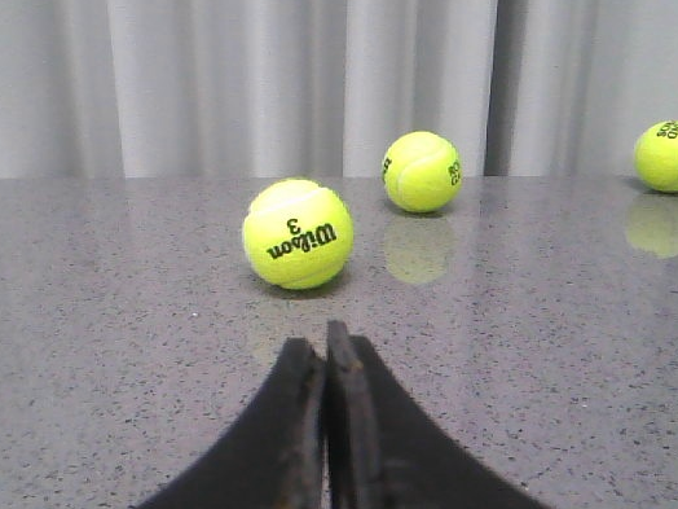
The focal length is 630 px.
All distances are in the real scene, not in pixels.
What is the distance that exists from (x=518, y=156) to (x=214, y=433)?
0.508 meters

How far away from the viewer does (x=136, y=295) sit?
0.393 meters

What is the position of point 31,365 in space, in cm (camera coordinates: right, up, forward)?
(-15.3, -5.5, 31.7)

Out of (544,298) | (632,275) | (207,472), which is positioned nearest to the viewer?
(207,472)

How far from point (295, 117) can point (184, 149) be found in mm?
126

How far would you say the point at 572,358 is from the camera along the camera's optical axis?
0.326 m

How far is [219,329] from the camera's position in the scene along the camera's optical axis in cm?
35.2

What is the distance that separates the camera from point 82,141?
0.673m

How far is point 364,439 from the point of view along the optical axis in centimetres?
8.3

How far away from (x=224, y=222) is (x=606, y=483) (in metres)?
0.365

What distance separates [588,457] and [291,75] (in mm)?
489

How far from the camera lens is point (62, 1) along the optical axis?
0.619 m

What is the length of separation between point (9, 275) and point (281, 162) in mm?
313

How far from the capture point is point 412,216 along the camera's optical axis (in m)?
0.543

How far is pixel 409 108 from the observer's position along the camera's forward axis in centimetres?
66.4

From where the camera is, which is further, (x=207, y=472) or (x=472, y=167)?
(x=472, y=167)

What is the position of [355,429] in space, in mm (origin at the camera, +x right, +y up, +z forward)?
(2, -24, 88)

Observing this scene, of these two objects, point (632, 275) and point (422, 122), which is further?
point (422, 122)

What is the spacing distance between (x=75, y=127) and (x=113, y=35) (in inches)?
4.43

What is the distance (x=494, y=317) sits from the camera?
367mm

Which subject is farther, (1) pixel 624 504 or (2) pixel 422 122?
(2) pixel 422 122

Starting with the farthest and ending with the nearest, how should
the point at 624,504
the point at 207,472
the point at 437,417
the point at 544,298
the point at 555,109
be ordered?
1. the point at 555,109
2. the point at 544,298
3. the point at 437,417
4. the point at 624,504
5. the point at 207,472

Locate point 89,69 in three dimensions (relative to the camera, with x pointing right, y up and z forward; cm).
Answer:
(-25.4, 18.9, 63.9)
